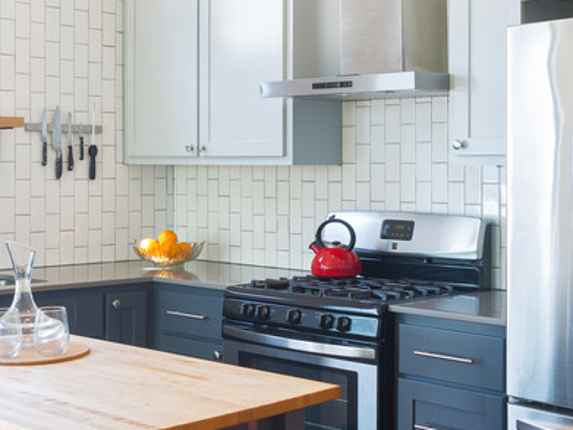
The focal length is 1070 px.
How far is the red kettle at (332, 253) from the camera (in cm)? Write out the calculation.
Edge pixels: (335, 216), (335, 277)
Actual span across the view ~ 23.6 cm
Span in pixels = 277 - 216 = 61 px
Distance from the camera = focal length * actual span / span in pixels = 1070 * 23.6 / 61 = 414.0 cm
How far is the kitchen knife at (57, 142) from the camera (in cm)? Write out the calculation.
Edge pixels: (56, 106), (59, 178)
Actual span across the view ~ 33.0 cm
Span in pixels = sqrt((59 - 56)**2 + (178 - 106)**2) = 72 px
Distance from the camera = focal length * actual span / span in pixels = 1070 * 33.0 / 72 = 490.4 cm
